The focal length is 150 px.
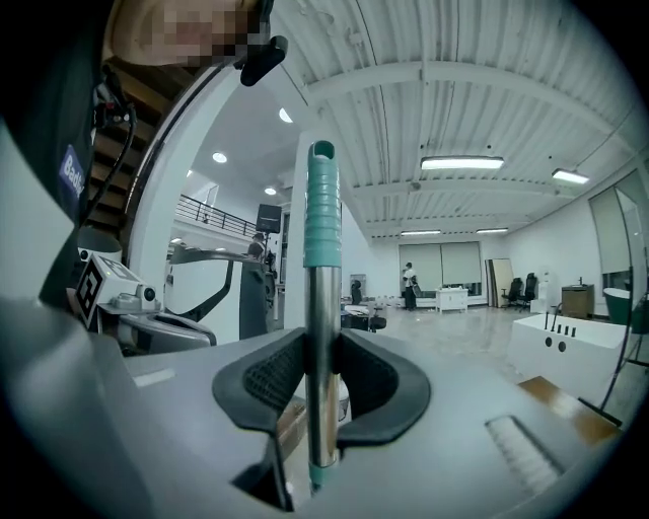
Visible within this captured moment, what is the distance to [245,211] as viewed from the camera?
6.879 metres

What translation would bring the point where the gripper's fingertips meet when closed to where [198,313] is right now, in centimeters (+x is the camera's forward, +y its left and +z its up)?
(56.6, 69.1, -28.7)

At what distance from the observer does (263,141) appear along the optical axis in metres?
4.186

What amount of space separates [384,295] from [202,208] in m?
8.103

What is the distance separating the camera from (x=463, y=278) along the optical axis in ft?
13.394

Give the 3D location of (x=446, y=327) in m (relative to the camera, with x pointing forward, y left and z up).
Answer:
(2.772, -2.801, -1.743)

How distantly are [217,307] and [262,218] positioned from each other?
1.144 meters

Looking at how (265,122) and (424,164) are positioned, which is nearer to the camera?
(424,164)

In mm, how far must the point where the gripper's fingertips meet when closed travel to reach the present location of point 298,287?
971

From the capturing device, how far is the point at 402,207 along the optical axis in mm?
3366

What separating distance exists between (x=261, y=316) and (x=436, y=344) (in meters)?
2.914

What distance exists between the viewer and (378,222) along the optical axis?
14.269 ft

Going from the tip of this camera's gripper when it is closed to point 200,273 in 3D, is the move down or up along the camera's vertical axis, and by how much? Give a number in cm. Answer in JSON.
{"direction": "down", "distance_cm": 6.6}

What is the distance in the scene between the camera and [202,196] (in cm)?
556.3

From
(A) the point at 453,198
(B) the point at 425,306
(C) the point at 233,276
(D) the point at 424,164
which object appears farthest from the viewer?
(B) the point at 425,306

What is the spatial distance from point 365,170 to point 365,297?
4653mm

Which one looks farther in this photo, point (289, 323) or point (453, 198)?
point (453, 198)

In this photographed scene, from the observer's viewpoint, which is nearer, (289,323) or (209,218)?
(289,323)

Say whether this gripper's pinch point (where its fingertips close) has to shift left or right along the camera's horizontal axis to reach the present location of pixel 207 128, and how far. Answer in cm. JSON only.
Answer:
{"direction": "left", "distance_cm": 54.5}

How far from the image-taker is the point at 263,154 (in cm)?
476.9

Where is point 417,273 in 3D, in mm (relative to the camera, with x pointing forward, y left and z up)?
(4901, -3250, -737)

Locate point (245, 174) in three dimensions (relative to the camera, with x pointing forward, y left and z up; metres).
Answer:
(5.789, 3.399, 3.340)

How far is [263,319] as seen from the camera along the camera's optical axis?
110.7 cm

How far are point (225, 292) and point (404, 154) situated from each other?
255.3 cm

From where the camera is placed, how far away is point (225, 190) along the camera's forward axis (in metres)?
6.020

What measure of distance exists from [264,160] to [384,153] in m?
4.952

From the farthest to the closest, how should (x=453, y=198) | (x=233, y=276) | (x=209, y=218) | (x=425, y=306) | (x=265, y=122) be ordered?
(x=209, y=218), (x=425, y=306), (x=265, y=122), (x=453, y=198), (x=233, y=276)
